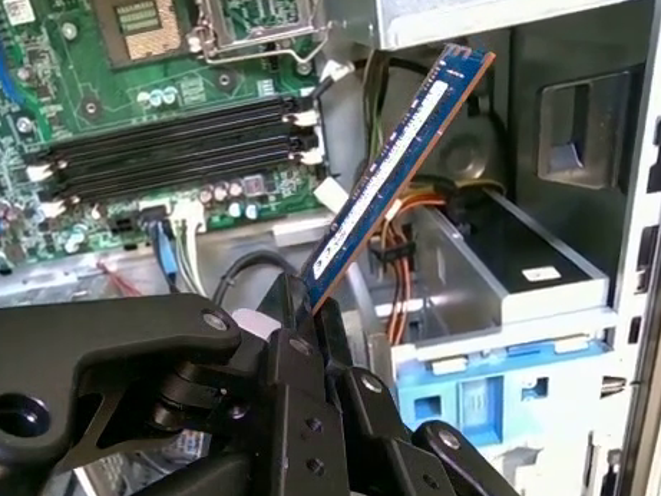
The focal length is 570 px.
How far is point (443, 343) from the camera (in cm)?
22.1
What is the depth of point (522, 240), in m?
0.255
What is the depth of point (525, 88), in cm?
31.4
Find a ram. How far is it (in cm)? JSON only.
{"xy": [396, 178], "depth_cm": 13.7}
